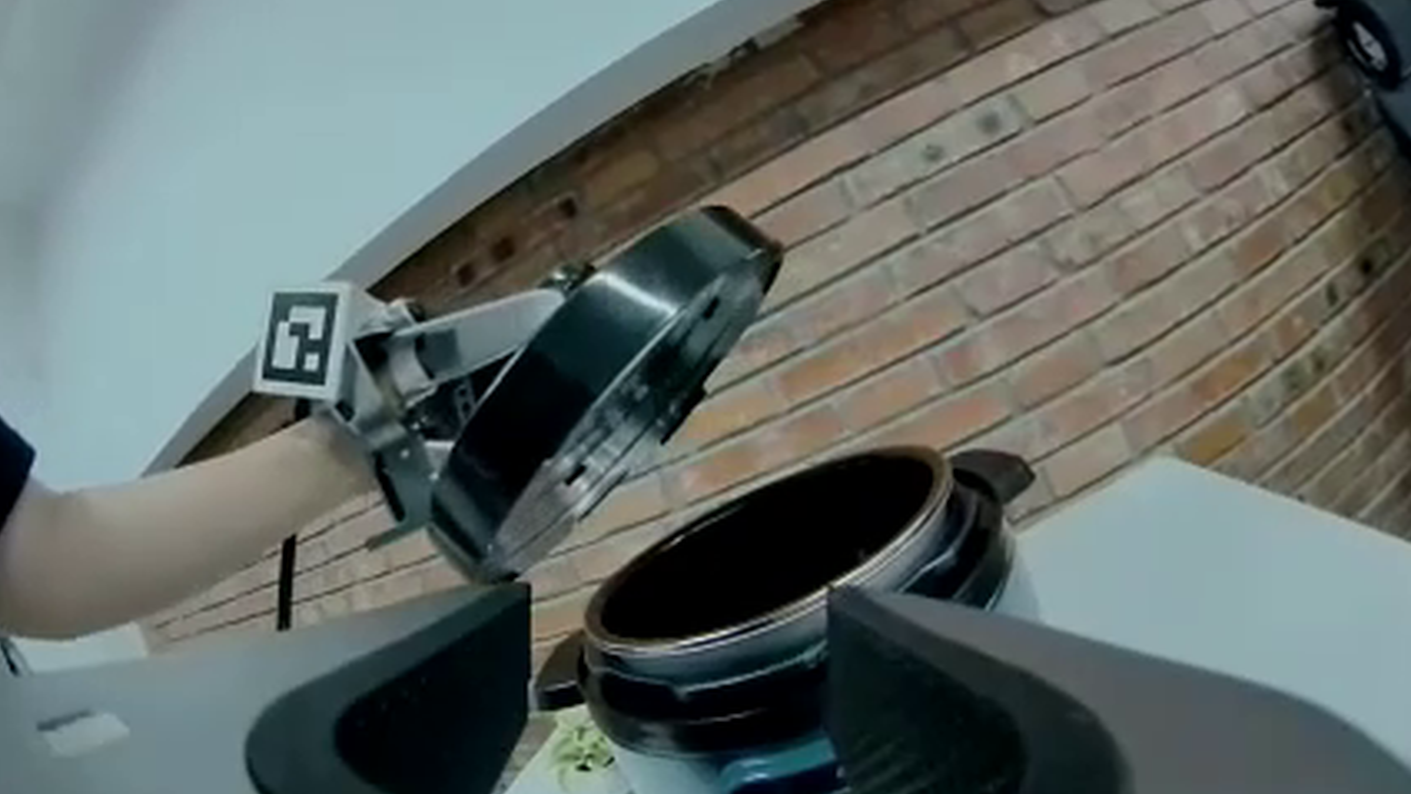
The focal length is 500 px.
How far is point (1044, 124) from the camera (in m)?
0.49
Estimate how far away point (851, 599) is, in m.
0.08
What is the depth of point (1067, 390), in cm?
48.8
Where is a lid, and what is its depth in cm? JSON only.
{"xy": [576, 413], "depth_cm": 15.9}
